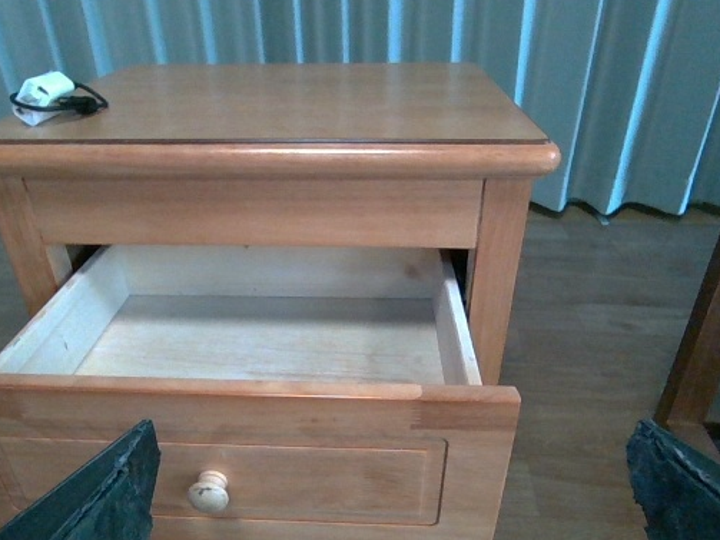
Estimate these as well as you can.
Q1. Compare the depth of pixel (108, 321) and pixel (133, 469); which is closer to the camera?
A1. pixel (133, 469)

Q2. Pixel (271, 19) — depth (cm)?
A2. approx. 138.9cm

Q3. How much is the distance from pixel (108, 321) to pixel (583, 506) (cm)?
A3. approx. 62.2cm

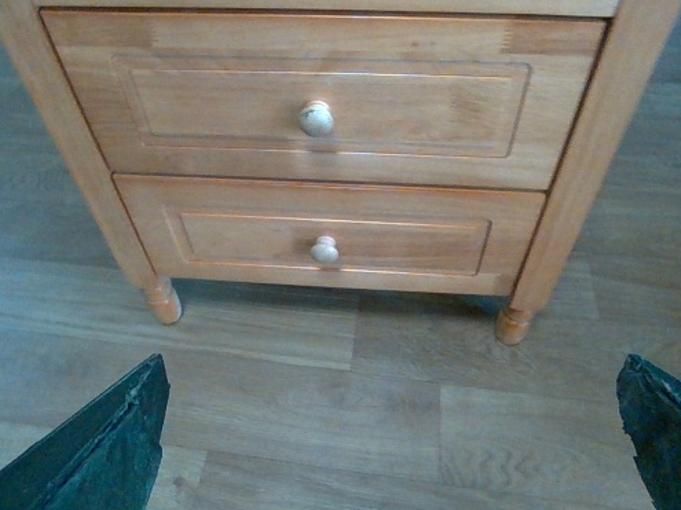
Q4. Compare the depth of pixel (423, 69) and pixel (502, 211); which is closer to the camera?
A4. pixel (423, 69)

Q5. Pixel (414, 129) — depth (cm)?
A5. approx. 40.7cm

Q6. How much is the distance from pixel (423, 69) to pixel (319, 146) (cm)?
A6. approx. 10.2cm

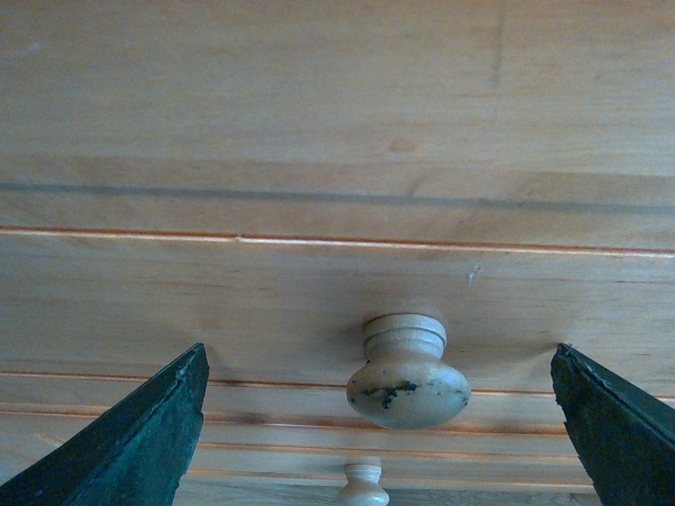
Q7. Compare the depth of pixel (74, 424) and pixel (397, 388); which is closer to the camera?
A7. pixel (397, 388)

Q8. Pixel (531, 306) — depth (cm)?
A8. approx. 8.4cm

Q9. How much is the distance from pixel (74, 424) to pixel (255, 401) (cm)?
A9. approx. 9.0cm

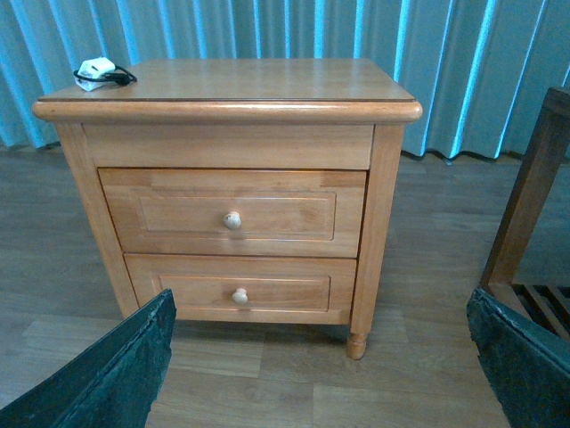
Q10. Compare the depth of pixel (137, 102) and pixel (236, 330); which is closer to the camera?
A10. pixel (137, 102)

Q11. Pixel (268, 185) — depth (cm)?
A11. approx. 48.4cm

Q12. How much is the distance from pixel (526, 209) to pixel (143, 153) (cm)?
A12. approx. 68.2cm

